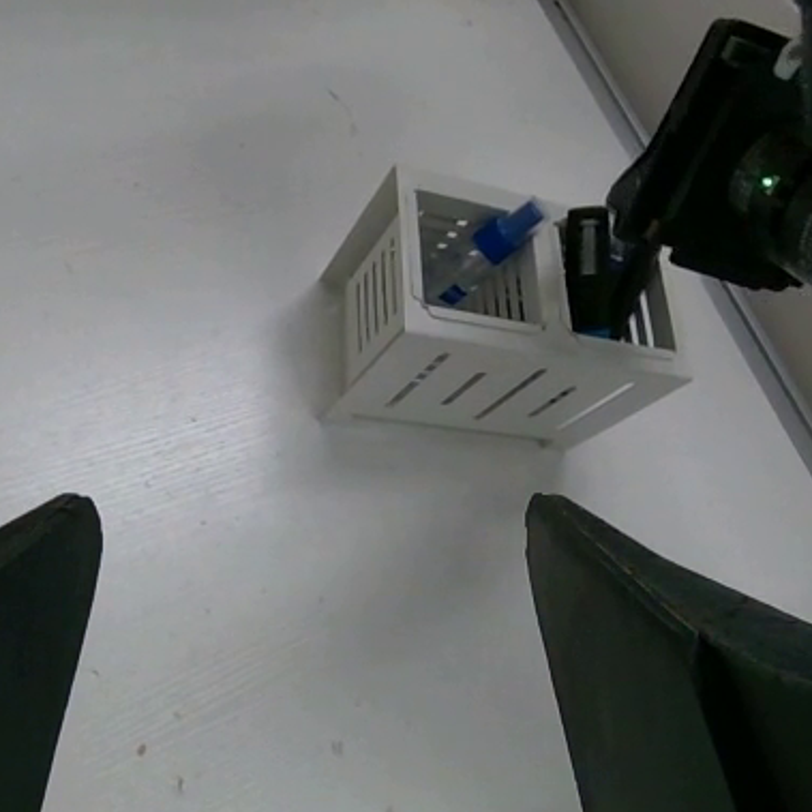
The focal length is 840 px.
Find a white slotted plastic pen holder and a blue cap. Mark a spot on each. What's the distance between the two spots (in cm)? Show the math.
White slotted plastic pen holder: pixel (500, 365), depth ≈ 46.7 cm
Blue cap: pixel (500, 236), depth ≈ 47.9 cm
Gap in the image plane ≈ 7.4 cm
Depth gap = 47.9 - 46.7 = 1.2 cm
Distance = √(gap in the image plane² + depth gap²) = √(7.4² + 1.2²) = 7.5 cm
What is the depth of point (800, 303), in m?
0.72
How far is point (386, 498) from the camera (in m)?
0.54
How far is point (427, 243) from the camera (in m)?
0.49
